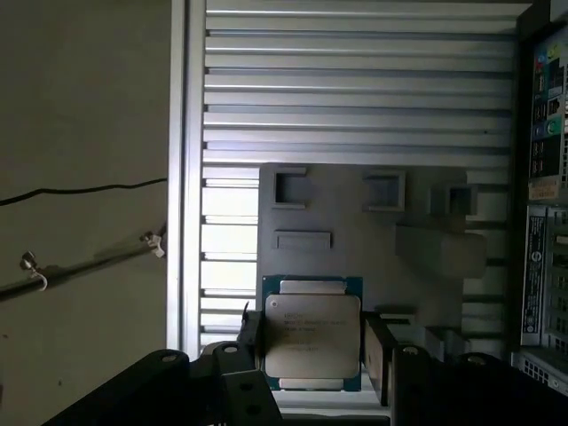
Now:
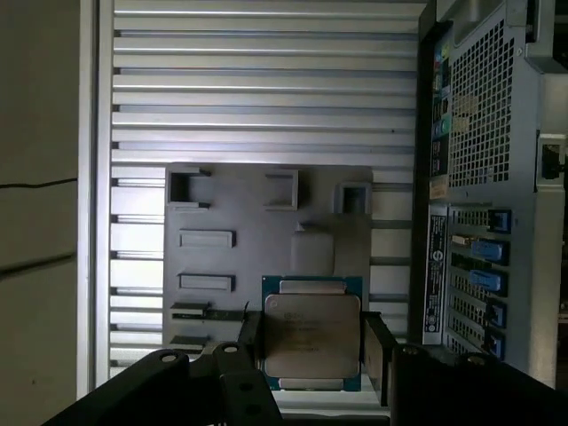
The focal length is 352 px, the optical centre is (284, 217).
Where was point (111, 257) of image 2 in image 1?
[201, 259]
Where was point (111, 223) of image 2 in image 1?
[201, 224]
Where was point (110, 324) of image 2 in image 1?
[200, 326]
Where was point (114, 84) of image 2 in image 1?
[206, 84]
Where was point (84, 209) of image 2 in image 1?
[175, 210]
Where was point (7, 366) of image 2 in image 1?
[34, 368]
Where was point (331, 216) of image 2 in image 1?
[427, 217]
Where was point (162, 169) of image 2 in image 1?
[256, 169]
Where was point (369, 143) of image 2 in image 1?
[463, 144]
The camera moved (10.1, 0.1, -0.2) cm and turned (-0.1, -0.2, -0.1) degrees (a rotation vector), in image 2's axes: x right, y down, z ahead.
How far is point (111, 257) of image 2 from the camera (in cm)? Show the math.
Same point in image 1: (201, 259)
Lens distortion: small
Corrected for the turn = (201, 259) rotated by (0.1, 0.2, 0.1) degrees = (202, 258)
Parallax in x = 202 - 111 = 91 px
Pixels from centre = 202 - 284 = -82 px
Depth = (focal length × move right - pixels from centre × move ahead) / parallax = (352 × 10.1 - (-82) × (-0.2)) / 91 = (3555.2 - 16.4) / 91 = 3538.8 / 91 = 38.9 cm
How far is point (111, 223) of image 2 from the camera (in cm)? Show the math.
Same point in image 1: (201, 224)
Lens distortion: small
Corrected for the turn = (201, 224) rotated by (0.1, 0.2, 0.1) degrees = (202, 223)
Parallax in x = 202 - 111 = 91 px
Pixels from centre = 202 - 284 = -82 px
Depth = (focal length × move right - pixels from centre × move ahead) / parallax = (352 × 10.1 - (-82) × (-0.2)) / 91 = (3555.2 - 16.4) / 91 = 3538.8 / 91 = 38.9 cm
